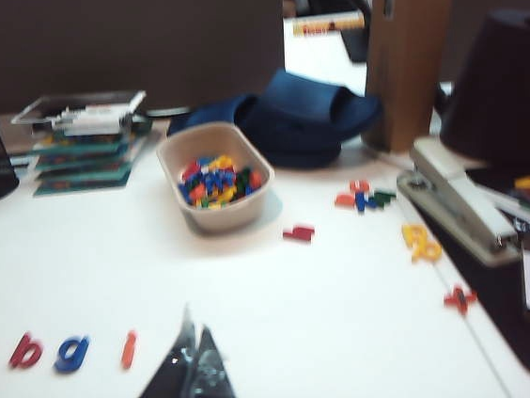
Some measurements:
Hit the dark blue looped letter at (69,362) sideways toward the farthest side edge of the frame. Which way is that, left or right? right
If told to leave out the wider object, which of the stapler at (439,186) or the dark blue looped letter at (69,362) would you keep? the dark blue looped letter
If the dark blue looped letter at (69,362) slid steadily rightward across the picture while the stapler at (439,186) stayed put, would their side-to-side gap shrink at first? yes
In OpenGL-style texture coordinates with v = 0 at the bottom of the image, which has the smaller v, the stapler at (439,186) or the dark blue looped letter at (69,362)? the dark blue looped letter
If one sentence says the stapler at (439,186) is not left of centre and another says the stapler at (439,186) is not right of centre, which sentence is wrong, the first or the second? the second
